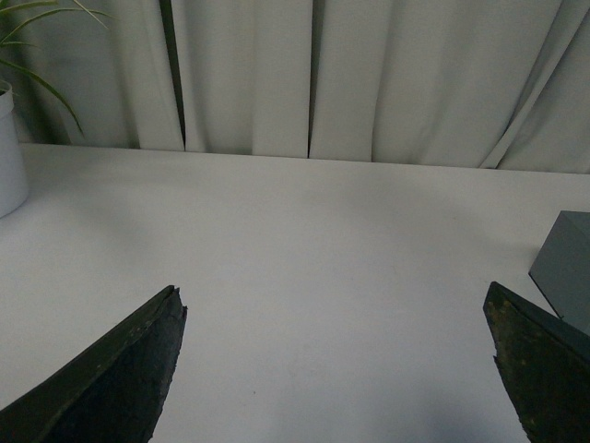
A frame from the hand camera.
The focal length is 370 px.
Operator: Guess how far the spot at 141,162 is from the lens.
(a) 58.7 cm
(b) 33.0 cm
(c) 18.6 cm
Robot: a
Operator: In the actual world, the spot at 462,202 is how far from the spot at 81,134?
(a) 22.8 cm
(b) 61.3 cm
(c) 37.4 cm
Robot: b
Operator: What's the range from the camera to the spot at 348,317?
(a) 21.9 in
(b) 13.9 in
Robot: b
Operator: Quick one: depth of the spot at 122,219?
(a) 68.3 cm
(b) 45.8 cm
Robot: b
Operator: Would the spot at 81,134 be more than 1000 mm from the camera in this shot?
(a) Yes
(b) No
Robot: b
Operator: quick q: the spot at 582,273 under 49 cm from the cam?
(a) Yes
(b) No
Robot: a
